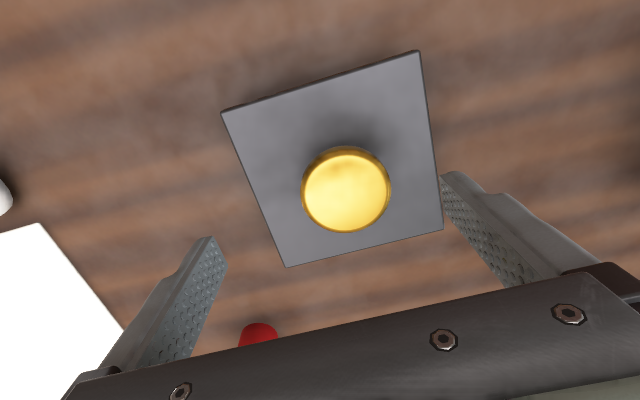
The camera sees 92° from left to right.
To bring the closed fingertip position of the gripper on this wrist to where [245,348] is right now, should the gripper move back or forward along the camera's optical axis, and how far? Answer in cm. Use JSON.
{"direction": "back", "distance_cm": 8.7}

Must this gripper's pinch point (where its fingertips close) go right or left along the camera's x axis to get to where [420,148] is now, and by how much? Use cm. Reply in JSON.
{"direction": "right", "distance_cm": 5.9}

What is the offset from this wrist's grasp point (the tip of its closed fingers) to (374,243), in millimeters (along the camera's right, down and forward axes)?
(36, 20, 71)

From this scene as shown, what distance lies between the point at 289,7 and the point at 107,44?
116mm

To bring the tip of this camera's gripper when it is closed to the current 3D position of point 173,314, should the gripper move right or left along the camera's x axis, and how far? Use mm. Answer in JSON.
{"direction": "left", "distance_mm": 55}

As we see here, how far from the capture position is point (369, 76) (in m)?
0.17

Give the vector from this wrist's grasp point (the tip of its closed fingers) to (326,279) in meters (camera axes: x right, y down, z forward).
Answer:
(0.002, 0.059, 0.122)

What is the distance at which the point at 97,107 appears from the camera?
0.21 metres

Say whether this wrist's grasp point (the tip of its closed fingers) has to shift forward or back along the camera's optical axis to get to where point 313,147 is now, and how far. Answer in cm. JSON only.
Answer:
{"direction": "forward", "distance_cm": 4.0}

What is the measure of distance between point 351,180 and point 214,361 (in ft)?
0.40

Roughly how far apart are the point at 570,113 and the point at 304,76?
184 mm

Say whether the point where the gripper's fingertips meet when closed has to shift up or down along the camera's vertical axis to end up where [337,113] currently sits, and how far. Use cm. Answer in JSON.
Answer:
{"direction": "up", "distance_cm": 6.2}

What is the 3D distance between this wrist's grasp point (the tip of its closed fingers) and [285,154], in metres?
0.06

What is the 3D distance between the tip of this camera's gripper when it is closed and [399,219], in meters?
0.08

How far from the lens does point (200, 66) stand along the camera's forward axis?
0.655 feet

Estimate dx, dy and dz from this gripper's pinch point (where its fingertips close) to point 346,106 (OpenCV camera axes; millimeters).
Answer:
(12, -66, 30)

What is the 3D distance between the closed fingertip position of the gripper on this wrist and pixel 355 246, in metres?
0.08

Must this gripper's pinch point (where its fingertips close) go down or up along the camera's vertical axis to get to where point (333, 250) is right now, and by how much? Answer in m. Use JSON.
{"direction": "down", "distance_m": 0.025}

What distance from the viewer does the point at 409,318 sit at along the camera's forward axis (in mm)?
60

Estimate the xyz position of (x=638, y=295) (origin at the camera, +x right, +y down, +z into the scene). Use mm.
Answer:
(65, 19, 64)
